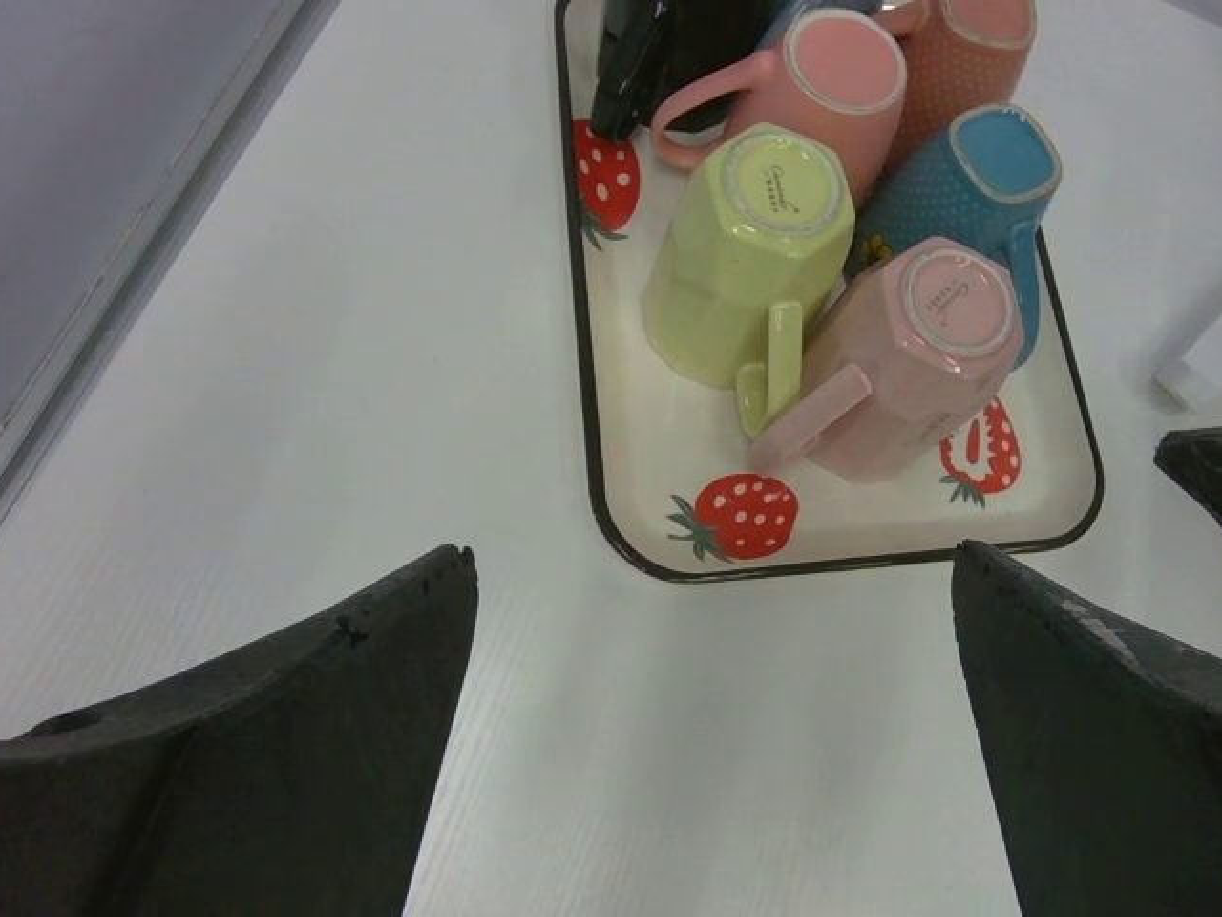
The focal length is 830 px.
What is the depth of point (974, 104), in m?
0.405
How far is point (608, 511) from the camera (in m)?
0.367
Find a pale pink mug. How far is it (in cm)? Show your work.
Position in the image: (818, 85)
Endpoints: (703, 77), (900, 116)
Apparent span = √((900 - 703)² + (116 - 77)²) = 201 px
True span ≈ 8.9 cm
Depth = focal length · true span / apparent span = 830 · 8.9 / 201 = 36.8 cm
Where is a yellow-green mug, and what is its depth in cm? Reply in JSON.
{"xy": [760, 228], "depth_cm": 31.3}
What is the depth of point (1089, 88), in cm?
52.9
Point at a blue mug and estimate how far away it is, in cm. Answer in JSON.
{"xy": [969, 191], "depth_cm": 35.4}
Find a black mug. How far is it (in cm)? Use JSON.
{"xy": [671, 39], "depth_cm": 38.5}
